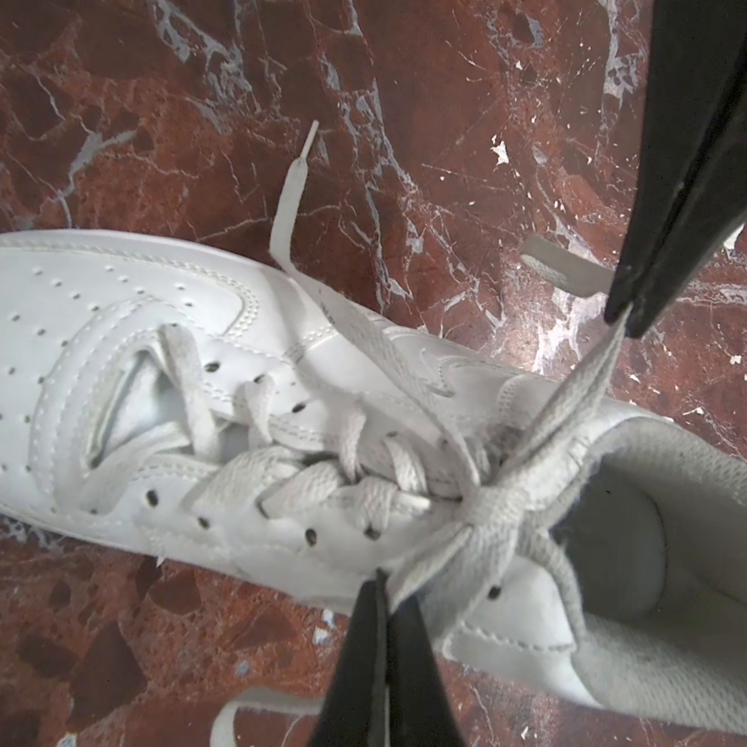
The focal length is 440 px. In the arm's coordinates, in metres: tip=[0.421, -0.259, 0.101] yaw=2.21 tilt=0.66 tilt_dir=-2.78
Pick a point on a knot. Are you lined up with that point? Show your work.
Knot: pixel (488, 507)
Where the gripper would land if lowered vertically: (338, 524)
Offset right in the picture: about 0.016 m
Offset up in the picture: about 0.022 m
Picture right, in the arm's axes = (cos(yaw), sin(yaw)) = (cos(2.21), sin(2.21)) = (-0.597, 0.803)
Picture up, in the arm's axes = (-sin(yaw), cos(yaw)) = (-0.803, -0.597)
Move = offset right * picture right + offset up * picture up = 0.016 * (-0.597, 0.803) + 0.022 * (-0.803, -0.597) = (-0.027, 0.000) m
New position = tip + move = (0.421, -0.259) + (-0.027, 0.000) = (0.394, -0.259) m
Length of the move = sqrt((-0.027)^2 + 0.000^2) = 0.027 m
Lined up (within 0.02 m)? 0.027 >= 0.02, so no
